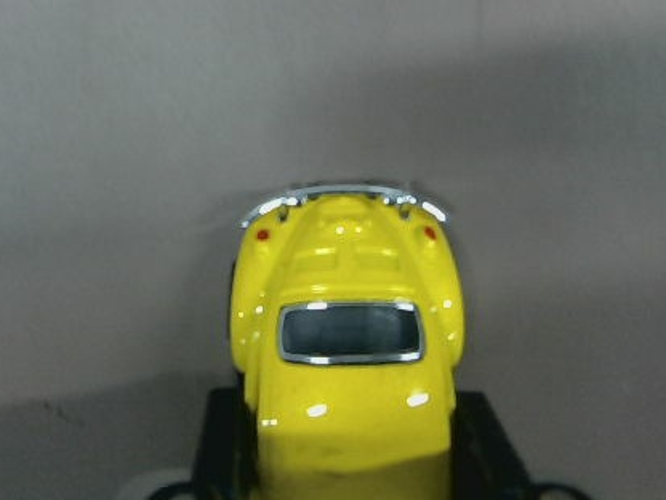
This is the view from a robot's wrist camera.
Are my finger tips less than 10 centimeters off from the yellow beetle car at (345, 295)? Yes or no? yes
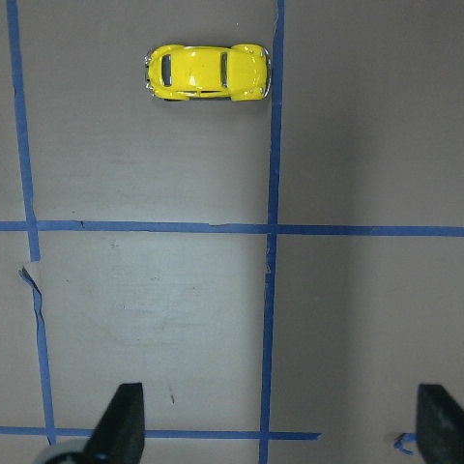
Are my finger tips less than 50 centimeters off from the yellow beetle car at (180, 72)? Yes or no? yes
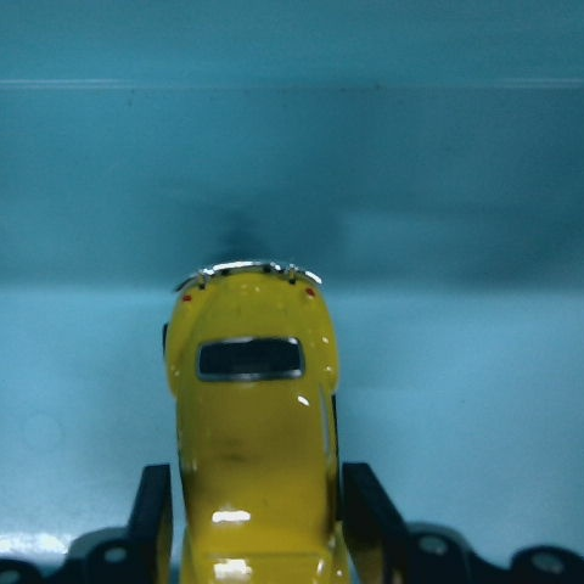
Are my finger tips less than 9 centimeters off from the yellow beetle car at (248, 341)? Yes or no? yes
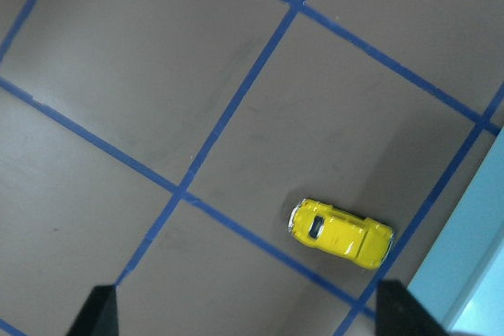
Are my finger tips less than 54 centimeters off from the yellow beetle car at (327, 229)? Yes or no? yes
